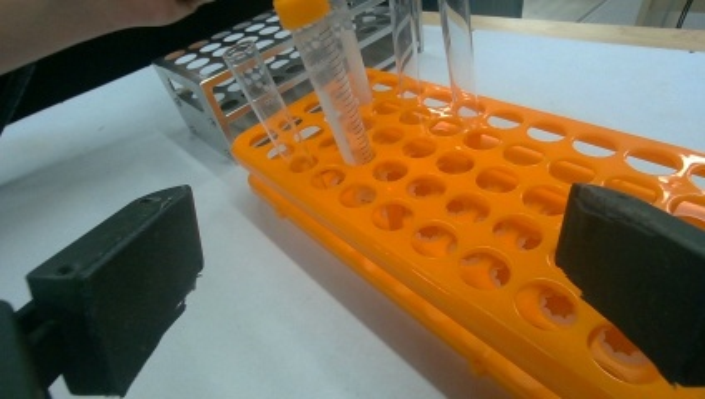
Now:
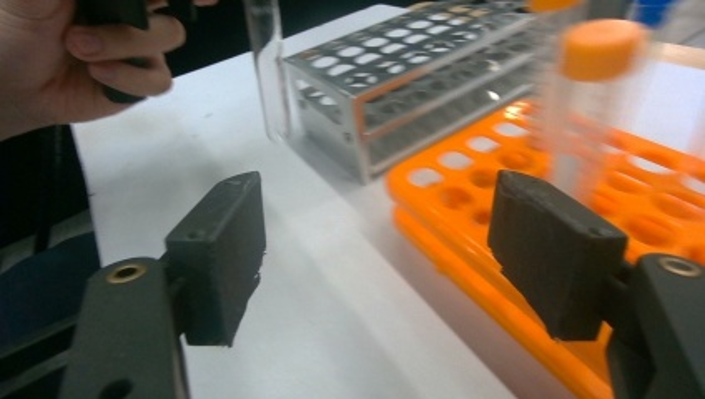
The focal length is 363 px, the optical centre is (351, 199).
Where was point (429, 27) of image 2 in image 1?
hidden
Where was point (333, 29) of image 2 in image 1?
hidden
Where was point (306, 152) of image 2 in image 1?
[190, 145]
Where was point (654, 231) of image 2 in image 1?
[424, 149]
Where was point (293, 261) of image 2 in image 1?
hidden
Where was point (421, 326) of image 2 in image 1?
[271, 264]
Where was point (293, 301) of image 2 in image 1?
hidden
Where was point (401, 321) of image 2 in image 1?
[255, 264]
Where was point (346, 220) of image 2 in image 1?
[220, 194]
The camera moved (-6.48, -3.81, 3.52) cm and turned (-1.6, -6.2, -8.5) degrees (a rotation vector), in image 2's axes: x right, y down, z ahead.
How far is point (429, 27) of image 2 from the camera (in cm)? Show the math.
In image 1: hidden, so can't triangulate
Depth: about 29.1 cm
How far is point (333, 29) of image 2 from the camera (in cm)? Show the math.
In image 1: hidden, so can't triangulate
Depth: about 54.7 cm
